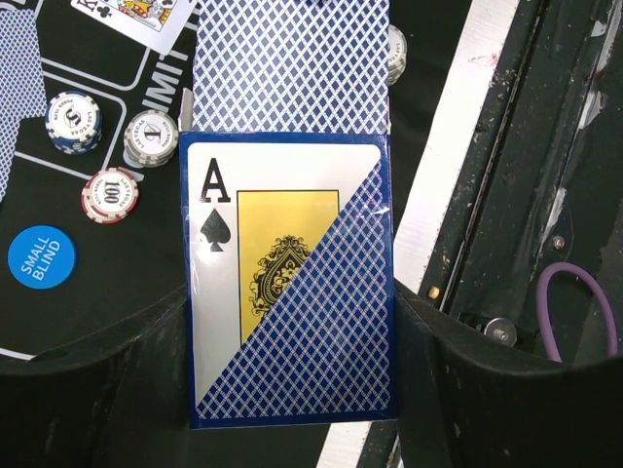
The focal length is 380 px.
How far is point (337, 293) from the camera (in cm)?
12.0
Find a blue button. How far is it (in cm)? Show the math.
Position in the image: (42, 253)
Endpoints: (8, 257), (75, 257)
Span in pixels = 75 − 8 = 67 px
Physical span ≈ 5.1 cm
Depth = focal length × physical span ÷ span in pixels = 380 × 5.1 ÷ 67 = 28.9 cm
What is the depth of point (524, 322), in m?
0.34
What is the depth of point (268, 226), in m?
0.12
